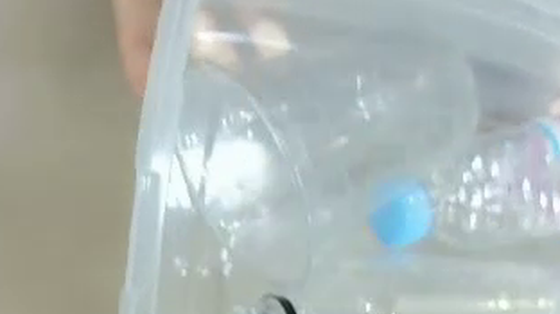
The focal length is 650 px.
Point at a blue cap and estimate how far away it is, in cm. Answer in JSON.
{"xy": [402, 216], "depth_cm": 27.7}
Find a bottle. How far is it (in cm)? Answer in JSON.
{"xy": [553, 174], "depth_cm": 28.1}
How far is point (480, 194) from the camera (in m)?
0.286
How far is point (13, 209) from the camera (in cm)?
38.1
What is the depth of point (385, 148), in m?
0.274
